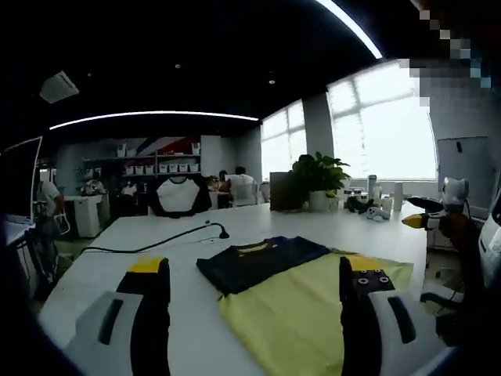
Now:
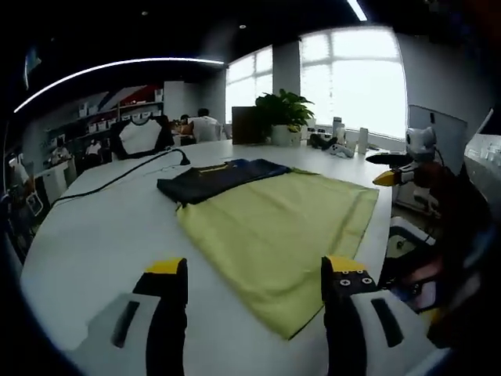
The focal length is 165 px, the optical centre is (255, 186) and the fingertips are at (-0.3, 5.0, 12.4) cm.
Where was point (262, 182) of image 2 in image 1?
[302, 268]
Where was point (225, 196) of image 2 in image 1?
[266, 284]
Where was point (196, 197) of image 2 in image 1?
[237, 286]
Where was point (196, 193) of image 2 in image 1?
[238, 282]
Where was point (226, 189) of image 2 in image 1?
[267, 277]
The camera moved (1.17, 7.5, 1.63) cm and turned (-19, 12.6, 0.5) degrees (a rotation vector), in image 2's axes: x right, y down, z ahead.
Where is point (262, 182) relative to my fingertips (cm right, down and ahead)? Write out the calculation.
Match in image 1: (302, 268)
Lens distortion: too large to triangulate
Depth ≈ 37.3 cm
Right of the camera = (x - centre x) · depth / focal length = (262 - 255) · 37.3 / 165 = 1.6 cm
Down from the camera = (y - centre y) · depth / focal length = (182 - 186) · 37.3 / 165 = -0.9 cm
Offset = (right, down, depth) - fingertips = (1.6, -0.9, 37.3) - (-0.3, 5.0, 12.4) = (1.9, -5.9, 24.9) cm
Between the fingers? no
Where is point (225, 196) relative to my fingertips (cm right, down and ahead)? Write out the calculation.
Match in image 1: (266, 284)
Lens distortion: too large to triangulate
Depth ≈ 30.3 cm
Right of the camera = (x - centre x) · depth / focal length = (225 - 255) · 30.3 / 165 = -5.5 cm
Down from the camera = (y - centre y) · depth / focal length = (196 - 186) · 30.3 / 165 = 1.8 cm
Offset = (right, down, depth) - fingertips = (-5.5, 1.8, 30.3) - (-0.3, 5.0, 12.4) = (-5.2, -3.2, 17.9) cm
Between the fingers? no
